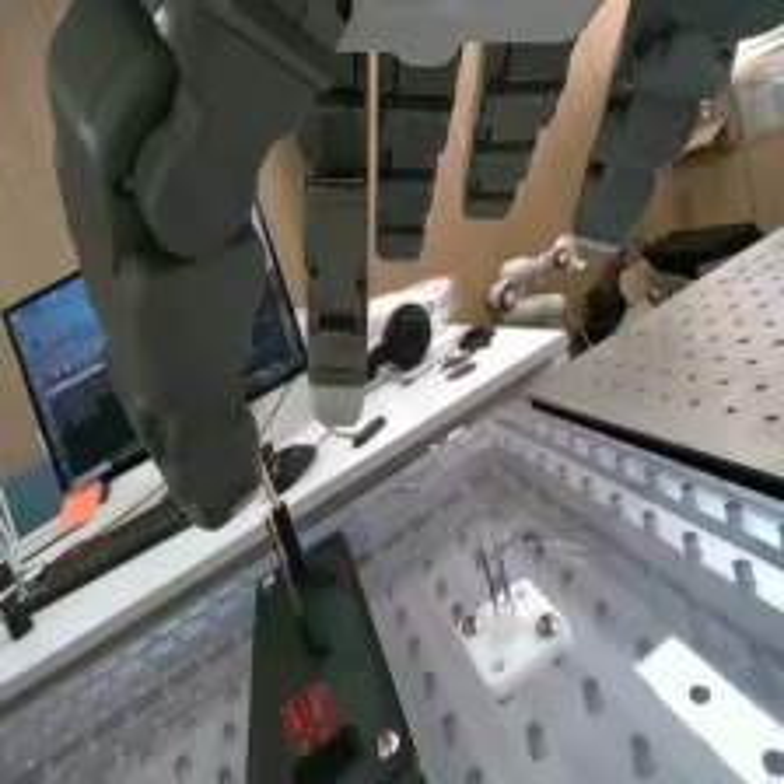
To pick up the small white block, how wide is it across? Answer: Approx. 1.5 in.
Kindly provide the distance between the small white block and the dark plate. Answer: Approx. 3.8 in.
Guess how far the dark plate is from the lens. Answer: Approx. 10.5 in.
